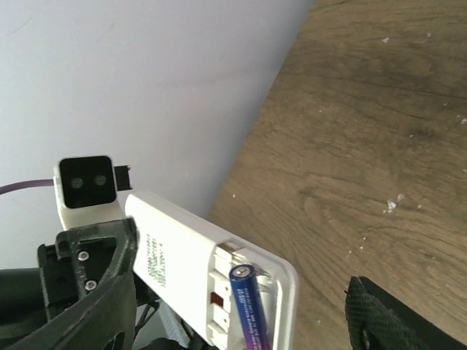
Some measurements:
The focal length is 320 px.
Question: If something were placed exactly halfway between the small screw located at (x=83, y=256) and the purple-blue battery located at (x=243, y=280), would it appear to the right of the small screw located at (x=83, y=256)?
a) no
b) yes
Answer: b

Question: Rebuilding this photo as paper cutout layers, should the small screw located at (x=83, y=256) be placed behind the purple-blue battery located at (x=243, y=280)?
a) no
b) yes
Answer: b

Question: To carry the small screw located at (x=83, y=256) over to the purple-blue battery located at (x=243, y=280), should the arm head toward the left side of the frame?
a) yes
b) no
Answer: b

